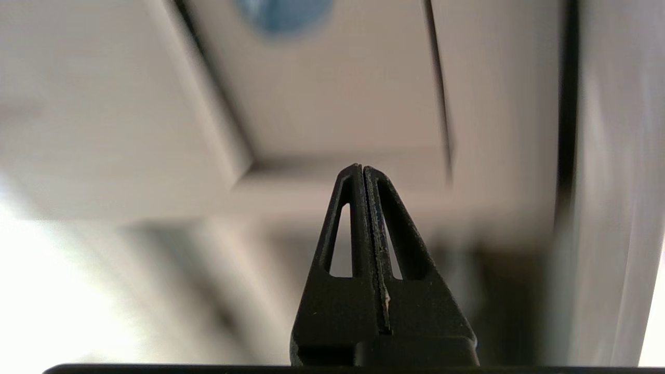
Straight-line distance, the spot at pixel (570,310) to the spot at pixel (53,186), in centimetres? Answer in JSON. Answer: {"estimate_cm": 61.2}
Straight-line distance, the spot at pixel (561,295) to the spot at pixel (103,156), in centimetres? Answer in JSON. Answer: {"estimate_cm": 46.5}
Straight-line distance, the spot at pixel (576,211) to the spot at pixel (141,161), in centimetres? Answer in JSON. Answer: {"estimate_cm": 38.7}
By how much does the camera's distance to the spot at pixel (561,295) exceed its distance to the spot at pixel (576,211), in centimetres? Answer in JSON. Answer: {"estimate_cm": 4.6}
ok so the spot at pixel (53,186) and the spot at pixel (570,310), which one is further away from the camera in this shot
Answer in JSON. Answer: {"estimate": "spot at pixel (53,186)"}
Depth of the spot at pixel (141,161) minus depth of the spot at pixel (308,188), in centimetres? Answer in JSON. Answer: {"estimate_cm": 6.9}
